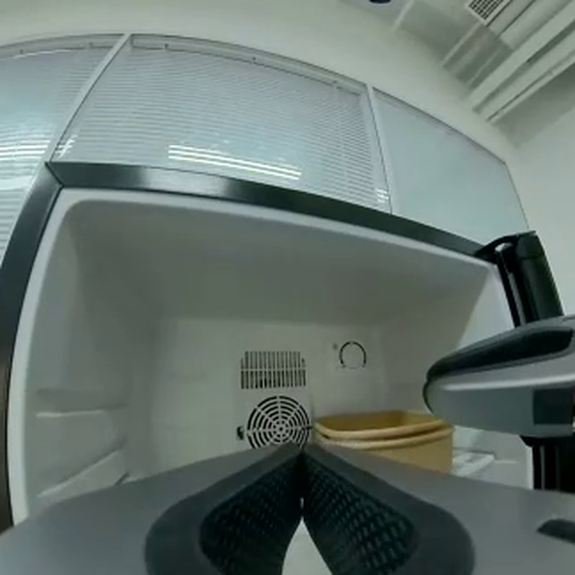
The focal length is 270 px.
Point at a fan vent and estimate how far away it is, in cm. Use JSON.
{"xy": [279, 419], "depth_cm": 32.6}
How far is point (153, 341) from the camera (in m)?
0.30
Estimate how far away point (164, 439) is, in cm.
27.7
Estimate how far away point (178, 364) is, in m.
0.30
